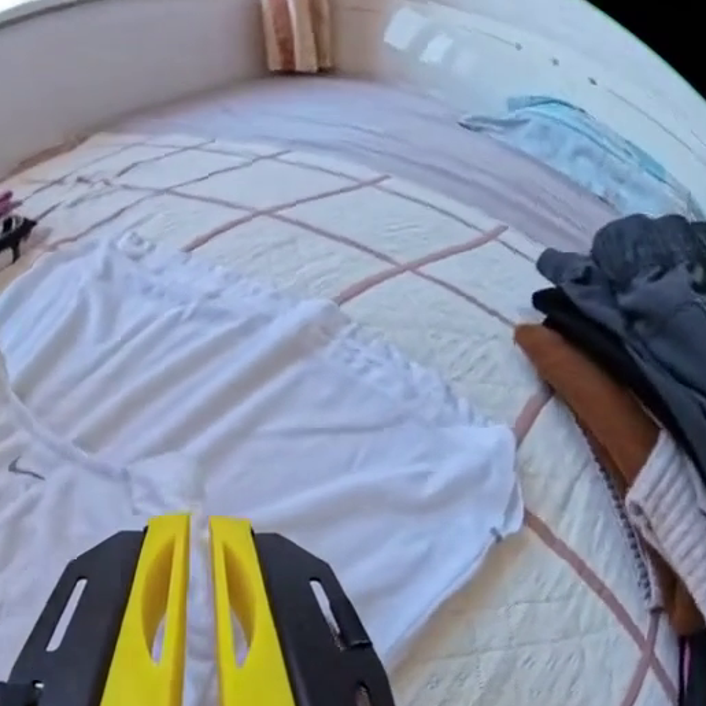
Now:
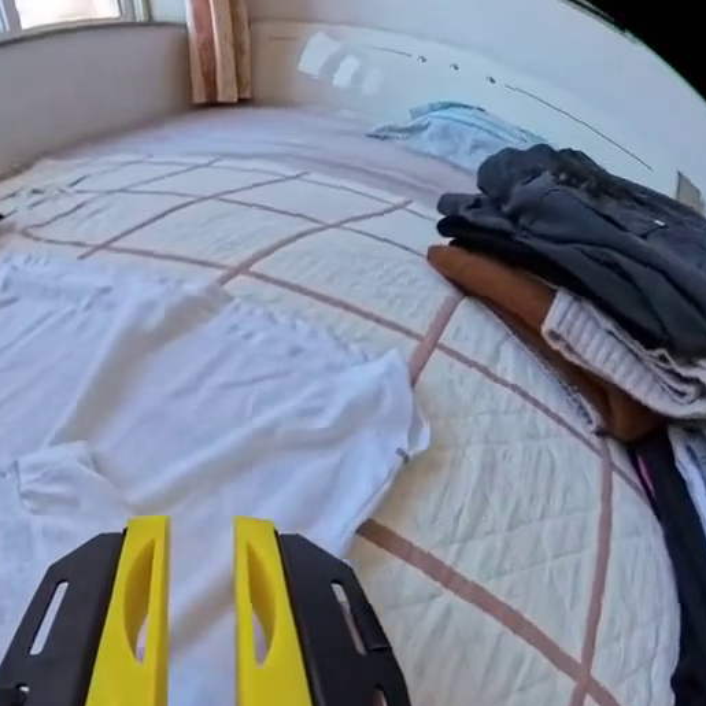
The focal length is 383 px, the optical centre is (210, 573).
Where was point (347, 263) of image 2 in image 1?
[416, 340]
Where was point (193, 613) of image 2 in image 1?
out of view
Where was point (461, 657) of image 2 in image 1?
out of view
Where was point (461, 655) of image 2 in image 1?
out of view
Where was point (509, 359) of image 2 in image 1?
[581, 508]
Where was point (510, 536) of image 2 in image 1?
out of view
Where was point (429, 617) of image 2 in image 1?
out of view
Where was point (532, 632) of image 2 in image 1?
out of view
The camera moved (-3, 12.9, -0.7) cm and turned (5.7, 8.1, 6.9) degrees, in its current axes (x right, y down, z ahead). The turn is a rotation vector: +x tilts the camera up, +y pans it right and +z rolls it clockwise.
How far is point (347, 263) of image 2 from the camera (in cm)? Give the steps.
Match in image 1: (416, 340)
Lens distortion: too large to triangulate
Depth ~ 29.1 cm
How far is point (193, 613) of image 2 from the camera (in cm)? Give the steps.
Match in image 1: out of view, so can't triangulate
Depth ~ 18.2 cm
